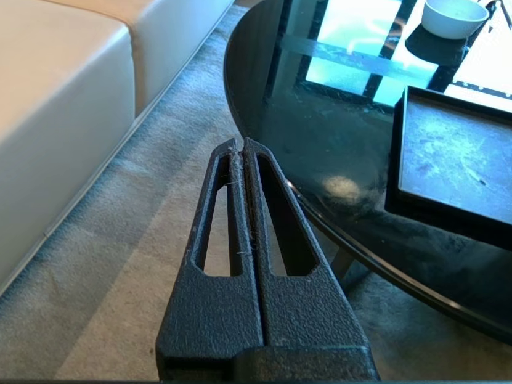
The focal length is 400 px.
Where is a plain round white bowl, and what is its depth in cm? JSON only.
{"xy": [453, 15], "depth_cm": 81.7}
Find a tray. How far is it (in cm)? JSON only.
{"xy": [494, 179], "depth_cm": 51.5}
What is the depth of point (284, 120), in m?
0.59
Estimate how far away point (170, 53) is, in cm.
105.0
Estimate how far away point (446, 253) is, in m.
0.44
